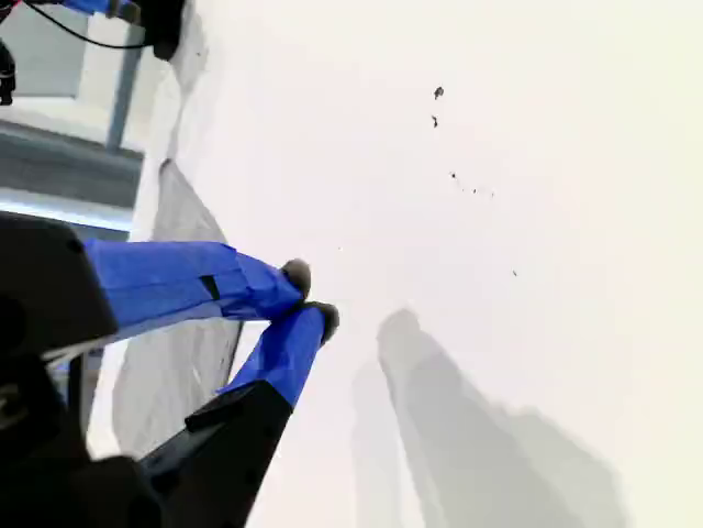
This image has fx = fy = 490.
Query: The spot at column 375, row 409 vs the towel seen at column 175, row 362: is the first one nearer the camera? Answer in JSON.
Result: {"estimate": true}
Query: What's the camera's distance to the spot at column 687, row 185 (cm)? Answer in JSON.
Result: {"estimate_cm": 9.1}
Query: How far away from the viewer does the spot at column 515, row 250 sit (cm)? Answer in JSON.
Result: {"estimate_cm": 12.3}
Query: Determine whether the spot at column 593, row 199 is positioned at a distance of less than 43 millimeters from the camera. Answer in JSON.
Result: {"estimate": false}
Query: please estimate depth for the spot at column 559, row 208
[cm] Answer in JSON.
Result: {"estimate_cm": 11.4}
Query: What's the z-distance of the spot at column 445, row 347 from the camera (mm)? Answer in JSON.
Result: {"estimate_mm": 140}
